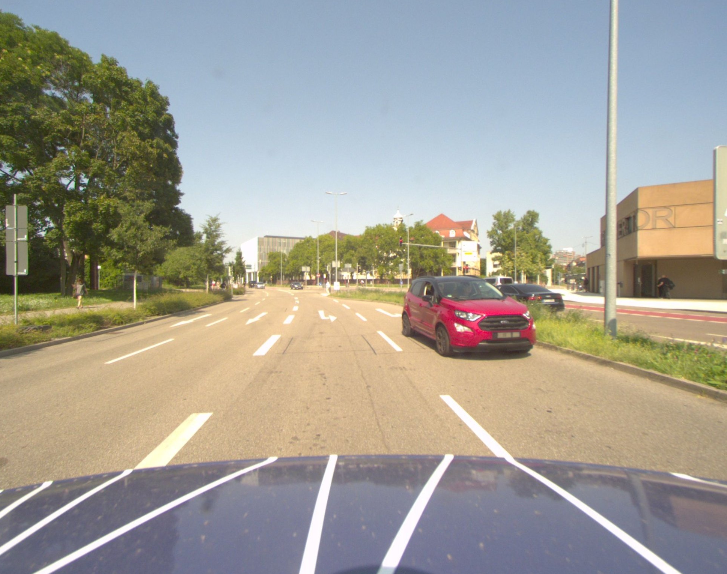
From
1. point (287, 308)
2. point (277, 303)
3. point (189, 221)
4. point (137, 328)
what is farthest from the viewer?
point (189, 221)

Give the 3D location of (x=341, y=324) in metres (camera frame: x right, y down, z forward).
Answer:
(-0.91, 1.44, 13.07)

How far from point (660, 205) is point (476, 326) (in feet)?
82.5

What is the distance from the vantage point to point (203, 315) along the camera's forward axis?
17.2m

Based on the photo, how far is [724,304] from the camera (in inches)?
860

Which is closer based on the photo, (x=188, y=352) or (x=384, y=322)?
(x=188, y=352)

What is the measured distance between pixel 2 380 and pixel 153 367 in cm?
255

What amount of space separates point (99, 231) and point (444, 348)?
21993 mm

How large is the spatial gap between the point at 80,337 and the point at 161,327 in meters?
3.32

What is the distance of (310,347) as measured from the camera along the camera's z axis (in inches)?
340

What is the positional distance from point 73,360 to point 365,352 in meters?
6.82

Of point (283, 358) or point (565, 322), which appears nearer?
point (283, 358)

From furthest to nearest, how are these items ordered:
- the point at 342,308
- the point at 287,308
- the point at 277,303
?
the point at 277,303 > the point at 287,308 > the point at 342,308

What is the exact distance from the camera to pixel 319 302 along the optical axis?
25815 mm

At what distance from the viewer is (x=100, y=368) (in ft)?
22.0

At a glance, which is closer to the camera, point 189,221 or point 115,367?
point 115,367

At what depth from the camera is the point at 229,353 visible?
26.4 ft

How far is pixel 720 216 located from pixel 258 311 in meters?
17.9

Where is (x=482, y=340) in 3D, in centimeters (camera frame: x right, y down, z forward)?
(215, 99, 656)

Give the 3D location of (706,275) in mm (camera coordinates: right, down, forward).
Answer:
(23549, -837, 26000)

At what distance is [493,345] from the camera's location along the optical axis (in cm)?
656

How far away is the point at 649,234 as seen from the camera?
24236 mm

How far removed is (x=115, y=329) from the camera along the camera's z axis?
11.8 meters
